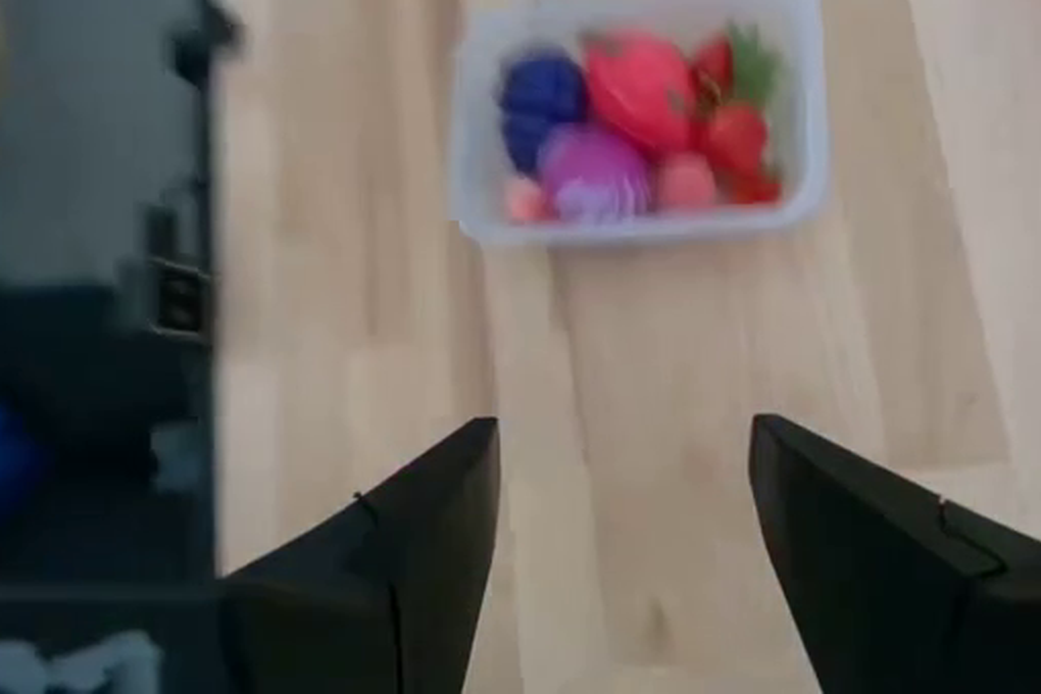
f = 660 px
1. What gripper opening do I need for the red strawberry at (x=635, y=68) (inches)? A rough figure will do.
Best guess: 2 in.
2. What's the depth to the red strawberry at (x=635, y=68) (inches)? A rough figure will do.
Roughly 12 in from the viewpoint.
